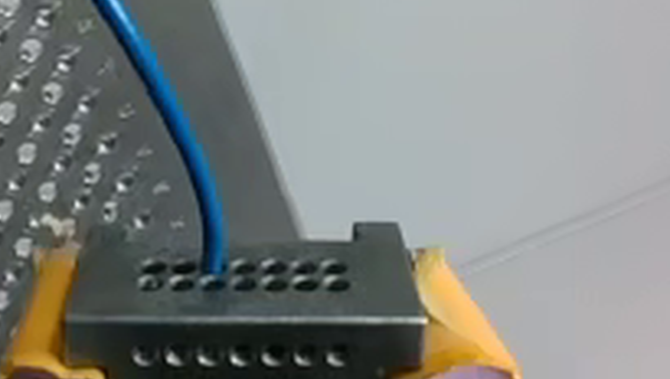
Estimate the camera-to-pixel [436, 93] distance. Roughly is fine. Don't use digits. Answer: One hundred twenty centimetres
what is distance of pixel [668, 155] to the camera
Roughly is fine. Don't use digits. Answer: One hundred thirty-six centimetres
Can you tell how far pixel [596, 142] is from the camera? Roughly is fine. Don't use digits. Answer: One hundred thirty-one centimetres
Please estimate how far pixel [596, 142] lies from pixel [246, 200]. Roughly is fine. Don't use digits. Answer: Ninety-six centimetres
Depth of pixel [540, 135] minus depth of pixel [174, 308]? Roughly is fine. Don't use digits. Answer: One hundred eighteen centimetres
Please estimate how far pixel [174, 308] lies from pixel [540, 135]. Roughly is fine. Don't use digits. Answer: One hundred twenty-one centimetres
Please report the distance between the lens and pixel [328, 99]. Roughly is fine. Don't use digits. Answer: One hundred thirteen centimetres
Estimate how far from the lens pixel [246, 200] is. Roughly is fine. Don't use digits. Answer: Forty-three centimetres
